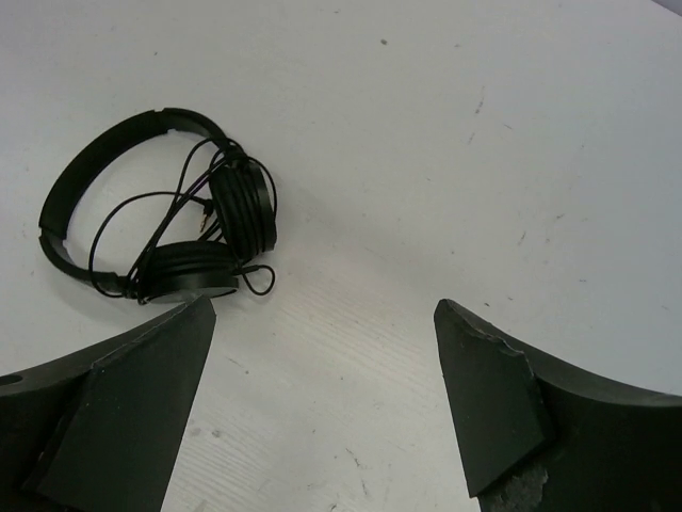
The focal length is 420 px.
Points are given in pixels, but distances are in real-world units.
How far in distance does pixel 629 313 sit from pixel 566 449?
36.0 cm

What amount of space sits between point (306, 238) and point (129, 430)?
0.264m

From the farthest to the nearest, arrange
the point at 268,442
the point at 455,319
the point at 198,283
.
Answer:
the point at 268,442 > the point at 198,283 > the point at 455,319

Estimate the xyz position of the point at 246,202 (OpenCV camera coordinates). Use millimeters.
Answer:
(-65, -41, 287)

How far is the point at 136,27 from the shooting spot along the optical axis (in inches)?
15.11

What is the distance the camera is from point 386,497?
30.5cm

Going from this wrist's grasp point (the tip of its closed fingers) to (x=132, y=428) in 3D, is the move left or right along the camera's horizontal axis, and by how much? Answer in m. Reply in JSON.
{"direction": "left", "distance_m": 0.040}

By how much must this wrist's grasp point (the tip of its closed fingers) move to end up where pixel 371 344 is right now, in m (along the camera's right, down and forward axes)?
(0.030, 0.048, 0.182)

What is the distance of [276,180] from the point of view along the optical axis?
0.359 m

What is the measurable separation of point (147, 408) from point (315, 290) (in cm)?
24.0

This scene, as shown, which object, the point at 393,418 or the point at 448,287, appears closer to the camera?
the point at 393,418

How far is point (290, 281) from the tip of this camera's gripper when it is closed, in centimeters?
19.2

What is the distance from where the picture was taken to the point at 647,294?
0.363m

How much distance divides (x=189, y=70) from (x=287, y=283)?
21.7cm

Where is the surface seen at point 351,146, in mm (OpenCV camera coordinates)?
(9, -103, 373)

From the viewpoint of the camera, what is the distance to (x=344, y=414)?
31.7cm

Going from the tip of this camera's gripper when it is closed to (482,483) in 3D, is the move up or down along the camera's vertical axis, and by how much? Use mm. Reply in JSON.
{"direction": "down", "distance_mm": 39}

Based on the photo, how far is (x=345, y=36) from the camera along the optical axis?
401 millimetres

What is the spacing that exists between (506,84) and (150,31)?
34.2 centimetres

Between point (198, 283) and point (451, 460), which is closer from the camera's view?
point (198, 283)

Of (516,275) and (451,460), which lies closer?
(451,460)

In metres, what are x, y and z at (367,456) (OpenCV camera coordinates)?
(0.019, 0.145, 0.311)

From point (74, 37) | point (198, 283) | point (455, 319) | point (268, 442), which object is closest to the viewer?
point (455, 319)

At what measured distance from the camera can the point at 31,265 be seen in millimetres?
324

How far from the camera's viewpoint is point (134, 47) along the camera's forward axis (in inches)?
14.90

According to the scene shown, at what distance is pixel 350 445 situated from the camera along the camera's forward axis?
1.023 feet

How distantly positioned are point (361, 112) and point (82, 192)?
0.249m
